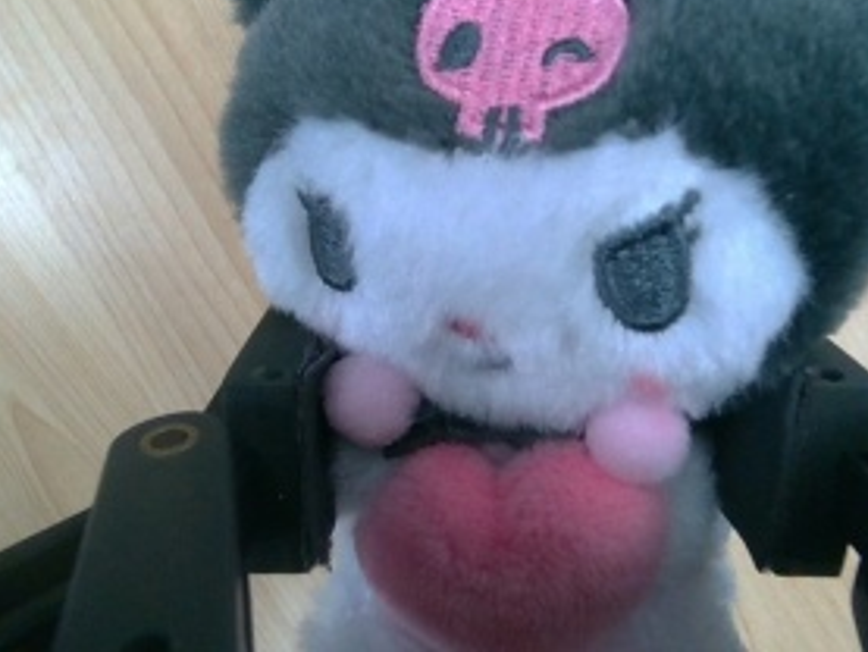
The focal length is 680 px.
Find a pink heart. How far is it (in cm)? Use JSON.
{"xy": [509, 550], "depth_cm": 7.1}
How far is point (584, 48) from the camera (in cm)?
6.1
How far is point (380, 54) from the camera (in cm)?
6.4
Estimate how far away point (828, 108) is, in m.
0.061
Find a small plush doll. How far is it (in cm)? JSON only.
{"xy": [575, 117], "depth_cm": 6.2}
